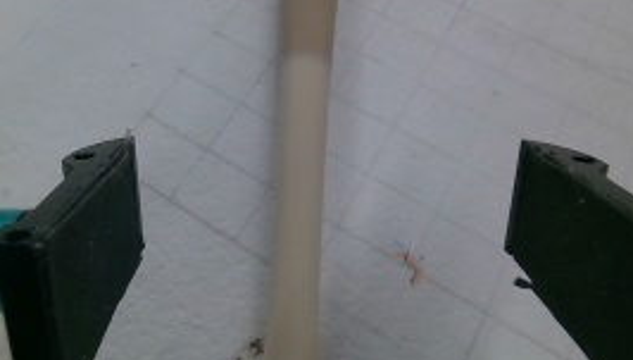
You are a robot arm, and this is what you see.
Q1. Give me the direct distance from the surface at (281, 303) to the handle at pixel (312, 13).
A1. 0.099 meters

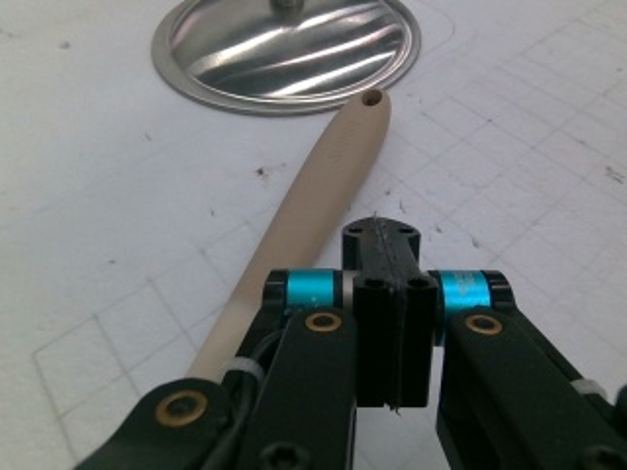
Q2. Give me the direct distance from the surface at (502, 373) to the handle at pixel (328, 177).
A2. 0.113 meters

